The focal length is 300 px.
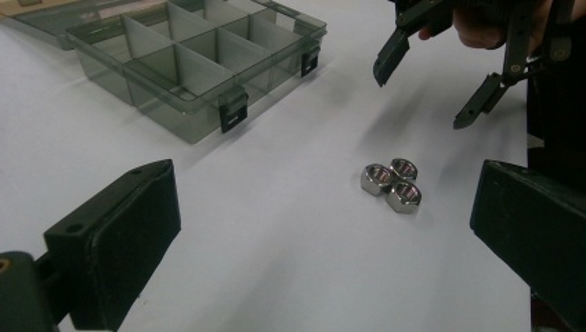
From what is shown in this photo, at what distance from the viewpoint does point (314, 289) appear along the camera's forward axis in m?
0.167

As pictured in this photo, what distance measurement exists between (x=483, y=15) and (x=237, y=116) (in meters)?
0.202

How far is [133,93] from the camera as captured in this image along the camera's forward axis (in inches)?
8.88

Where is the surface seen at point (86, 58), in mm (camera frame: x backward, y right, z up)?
(-238, -166, 86)

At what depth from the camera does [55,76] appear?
25.1 cm

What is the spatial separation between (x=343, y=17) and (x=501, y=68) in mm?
228

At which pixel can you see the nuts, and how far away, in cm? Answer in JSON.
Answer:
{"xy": [393, 186], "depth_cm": 21.5}

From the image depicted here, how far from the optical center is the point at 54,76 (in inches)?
9.89

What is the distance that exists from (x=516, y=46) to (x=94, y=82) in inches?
12.53

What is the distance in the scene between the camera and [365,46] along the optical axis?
0.385 metres

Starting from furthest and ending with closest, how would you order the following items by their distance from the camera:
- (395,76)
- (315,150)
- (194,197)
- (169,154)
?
1. (395,76)
2. (315,150)
3. (169,154)
4. (194,197)

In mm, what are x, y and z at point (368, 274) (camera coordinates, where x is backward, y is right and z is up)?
(-178, 45, -64)

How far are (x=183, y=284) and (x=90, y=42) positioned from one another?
214mm

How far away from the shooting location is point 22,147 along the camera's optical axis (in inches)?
7.86

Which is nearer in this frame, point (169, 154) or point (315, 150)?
point (169, 154)

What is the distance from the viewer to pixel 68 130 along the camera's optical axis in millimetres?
215

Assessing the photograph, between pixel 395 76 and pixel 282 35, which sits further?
pixel 395 76

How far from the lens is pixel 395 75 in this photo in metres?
0.347
